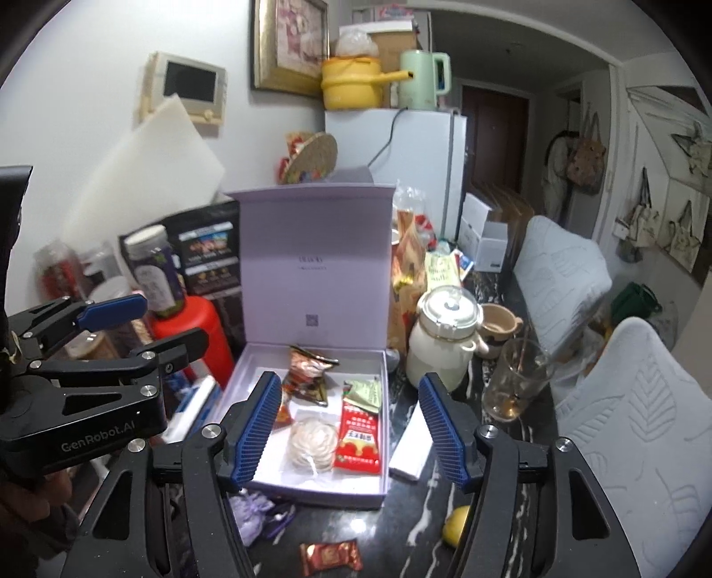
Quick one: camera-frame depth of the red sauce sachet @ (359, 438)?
32.2 centimetres
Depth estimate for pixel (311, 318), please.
40.1 centimetres
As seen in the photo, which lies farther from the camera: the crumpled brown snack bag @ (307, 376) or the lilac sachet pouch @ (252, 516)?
The crumpled brown snack bag
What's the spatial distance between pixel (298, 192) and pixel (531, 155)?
363.7 centimetres
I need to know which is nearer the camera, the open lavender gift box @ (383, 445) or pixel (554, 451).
Pixel (554, 451)
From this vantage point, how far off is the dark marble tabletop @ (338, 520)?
24.7 centimetres
